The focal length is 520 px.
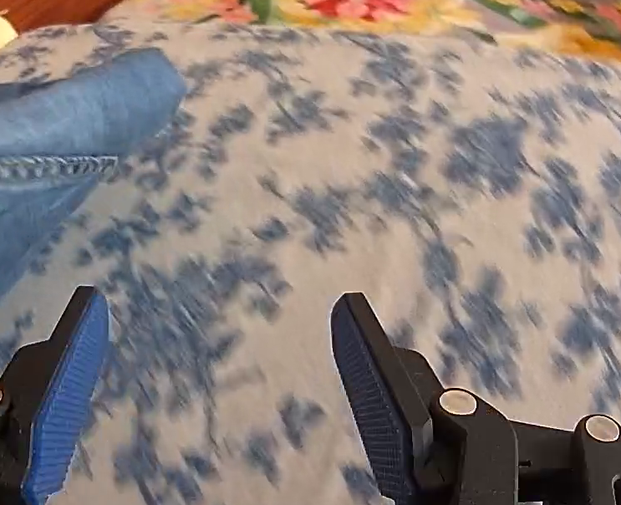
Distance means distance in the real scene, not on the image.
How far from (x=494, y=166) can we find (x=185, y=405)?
189 millimetres

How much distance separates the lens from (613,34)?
2.737 ft

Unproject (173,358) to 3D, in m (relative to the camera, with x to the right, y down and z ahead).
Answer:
(-0.055, 0.045, 0.206)

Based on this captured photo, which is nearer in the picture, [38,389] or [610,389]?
[38,389]

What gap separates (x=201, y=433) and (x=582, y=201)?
0.208m

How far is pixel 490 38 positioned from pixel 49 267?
2.794ft

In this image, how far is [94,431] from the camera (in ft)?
0.611

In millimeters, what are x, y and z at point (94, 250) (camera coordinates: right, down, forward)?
(-108, 1, 245)

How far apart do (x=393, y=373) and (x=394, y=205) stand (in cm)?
16.5

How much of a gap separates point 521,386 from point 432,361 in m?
0.038

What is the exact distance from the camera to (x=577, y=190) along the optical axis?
0.798ft

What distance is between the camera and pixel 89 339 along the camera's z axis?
9.8 cm

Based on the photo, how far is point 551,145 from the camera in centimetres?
26.5

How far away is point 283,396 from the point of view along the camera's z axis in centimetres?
19.4

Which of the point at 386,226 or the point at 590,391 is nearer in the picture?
the point at 590,391

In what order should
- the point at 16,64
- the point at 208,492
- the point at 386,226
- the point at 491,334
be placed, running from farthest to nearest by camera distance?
1. the point at 16,64
2. the point at 386,226
3. the point at 491,334
4. the point at 208,492

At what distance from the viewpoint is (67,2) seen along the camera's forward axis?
3.102ft

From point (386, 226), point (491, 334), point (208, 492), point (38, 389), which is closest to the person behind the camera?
point (38, 389)

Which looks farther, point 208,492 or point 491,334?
point 491,334

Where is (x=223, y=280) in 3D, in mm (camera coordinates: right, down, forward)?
(-39, 13, 229)

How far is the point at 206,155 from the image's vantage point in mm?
282

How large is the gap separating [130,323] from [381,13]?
88.7 cm

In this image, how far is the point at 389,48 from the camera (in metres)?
0.332
